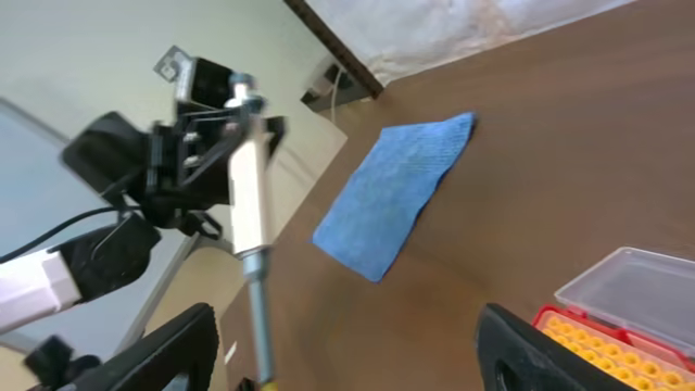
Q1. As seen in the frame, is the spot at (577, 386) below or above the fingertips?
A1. Below

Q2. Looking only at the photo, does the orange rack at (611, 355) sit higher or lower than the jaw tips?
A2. Lower

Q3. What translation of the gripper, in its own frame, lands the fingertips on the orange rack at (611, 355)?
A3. Right by 14.9cm, then down by 9.9cm, then forward by 6.3cm

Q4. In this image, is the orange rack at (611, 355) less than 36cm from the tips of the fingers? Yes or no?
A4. Yes

